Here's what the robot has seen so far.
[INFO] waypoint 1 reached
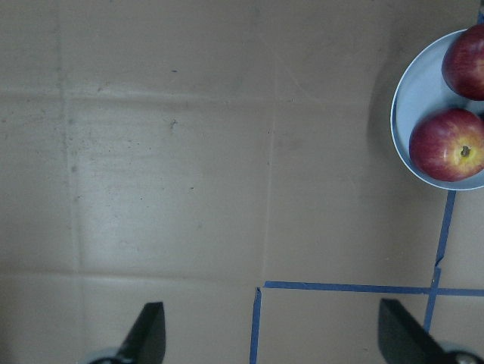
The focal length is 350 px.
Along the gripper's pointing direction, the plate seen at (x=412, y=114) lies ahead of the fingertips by 26.6 cm.
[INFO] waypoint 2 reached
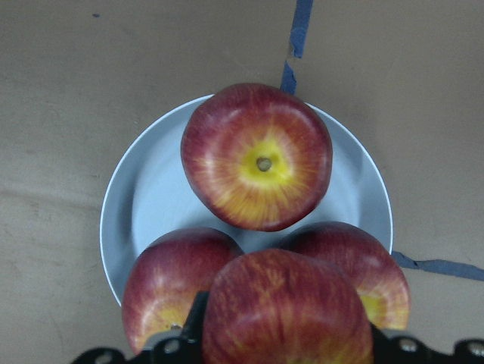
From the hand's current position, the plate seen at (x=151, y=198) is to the left.
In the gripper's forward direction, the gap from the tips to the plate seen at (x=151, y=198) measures 7.1 cm.
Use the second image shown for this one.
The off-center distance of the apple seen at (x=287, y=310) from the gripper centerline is 0.2 cm to the right.
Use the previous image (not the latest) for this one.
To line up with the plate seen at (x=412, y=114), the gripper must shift right.
